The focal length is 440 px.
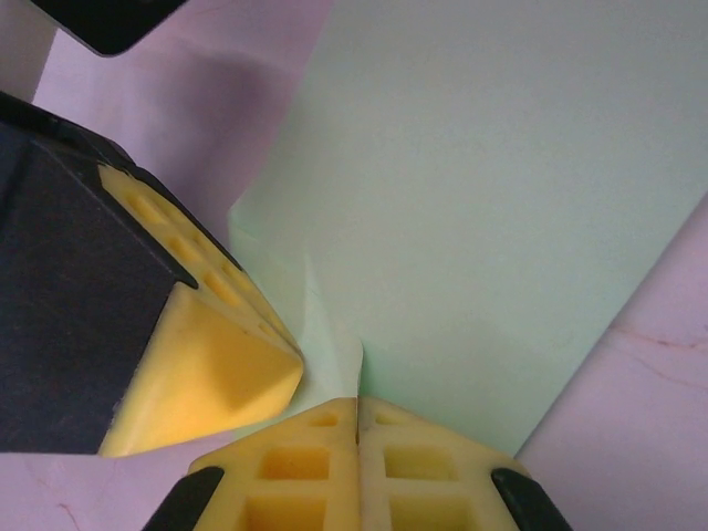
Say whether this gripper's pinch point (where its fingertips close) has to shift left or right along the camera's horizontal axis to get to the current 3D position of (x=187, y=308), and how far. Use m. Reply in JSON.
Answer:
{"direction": "left", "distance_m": 0.030}

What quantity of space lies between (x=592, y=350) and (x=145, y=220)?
0.283ft

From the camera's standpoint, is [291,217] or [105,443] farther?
[291,217]

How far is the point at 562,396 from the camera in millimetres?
76

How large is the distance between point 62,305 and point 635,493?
0.100 meters

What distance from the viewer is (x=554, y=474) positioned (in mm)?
75

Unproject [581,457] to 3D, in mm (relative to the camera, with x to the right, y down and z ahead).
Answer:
(39, 33, 73)

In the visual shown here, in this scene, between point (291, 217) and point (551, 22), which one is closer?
point (551, 22)

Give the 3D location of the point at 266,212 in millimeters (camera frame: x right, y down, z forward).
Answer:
(-25, -15, 125)

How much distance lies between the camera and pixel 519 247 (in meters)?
0.084

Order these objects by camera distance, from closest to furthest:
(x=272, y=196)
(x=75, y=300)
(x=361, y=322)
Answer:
(x=75, y=300), (x=361, y=322), (x=272, y=196)

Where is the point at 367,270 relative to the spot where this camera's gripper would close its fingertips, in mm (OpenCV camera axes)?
(2, -32, 9)

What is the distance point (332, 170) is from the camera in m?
0.114

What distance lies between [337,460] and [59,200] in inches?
2.48

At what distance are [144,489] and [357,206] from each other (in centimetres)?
11.3

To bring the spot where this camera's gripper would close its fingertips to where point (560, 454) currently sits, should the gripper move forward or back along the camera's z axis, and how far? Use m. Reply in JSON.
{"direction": "back", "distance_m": 0.019}

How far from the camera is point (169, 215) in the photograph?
108mm

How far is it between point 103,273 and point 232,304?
2.8 centimetres

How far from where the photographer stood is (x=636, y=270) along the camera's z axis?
73mm

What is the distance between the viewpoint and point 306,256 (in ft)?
0.374

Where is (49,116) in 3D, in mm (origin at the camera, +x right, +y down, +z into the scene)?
(-68, -33, 97)

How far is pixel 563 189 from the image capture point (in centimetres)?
8.1

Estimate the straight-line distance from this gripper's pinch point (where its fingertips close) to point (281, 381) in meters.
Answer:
0.019

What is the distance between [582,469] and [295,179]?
9.3 centimetres

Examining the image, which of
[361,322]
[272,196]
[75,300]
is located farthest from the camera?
[272,196]

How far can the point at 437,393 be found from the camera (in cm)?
8.9
